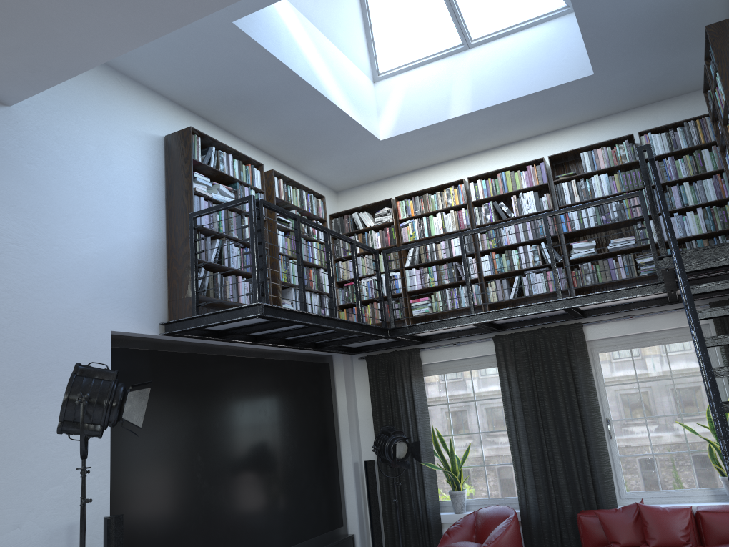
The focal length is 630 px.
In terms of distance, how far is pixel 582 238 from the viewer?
21.9 ft

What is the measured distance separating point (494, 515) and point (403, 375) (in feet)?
5.80

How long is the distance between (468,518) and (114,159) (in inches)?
187

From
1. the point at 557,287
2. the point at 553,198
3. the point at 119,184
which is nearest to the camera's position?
the point at 119,184

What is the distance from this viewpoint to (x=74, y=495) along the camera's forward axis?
158 inches

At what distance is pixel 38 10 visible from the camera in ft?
10.6

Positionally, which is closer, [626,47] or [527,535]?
[626,47]

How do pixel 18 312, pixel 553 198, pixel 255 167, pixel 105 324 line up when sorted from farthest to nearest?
pixel 553 198, pixel 255 167, pixel 105 324, pixel 18 312

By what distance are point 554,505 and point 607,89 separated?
410cm

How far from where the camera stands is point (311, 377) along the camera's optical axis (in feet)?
23.0

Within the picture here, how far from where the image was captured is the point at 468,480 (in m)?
6.97

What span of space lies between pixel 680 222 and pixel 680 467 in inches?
91.6

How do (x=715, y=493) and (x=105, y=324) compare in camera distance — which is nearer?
(x=105, y=324)

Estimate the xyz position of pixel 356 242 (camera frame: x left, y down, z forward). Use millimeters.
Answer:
(74, -304, 6230)

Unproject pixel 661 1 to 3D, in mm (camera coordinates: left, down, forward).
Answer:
(-2310, -2111, 4843)

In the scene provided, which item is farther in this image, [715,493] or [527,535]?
[527,535]

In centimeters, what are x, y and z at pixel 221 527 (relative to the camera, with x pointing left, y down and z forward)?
(118, 209, 530)

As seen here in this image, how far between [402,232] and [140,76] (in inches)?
133

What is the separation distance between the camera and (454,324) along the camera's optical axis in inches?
244

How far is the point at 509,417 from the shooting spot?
6.65 meters

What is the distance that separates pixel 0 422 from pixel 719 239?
5919mm

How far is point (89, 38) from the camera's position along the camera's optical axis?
11.4ft

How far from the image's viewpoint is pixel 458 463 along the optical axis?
6918 millimetres
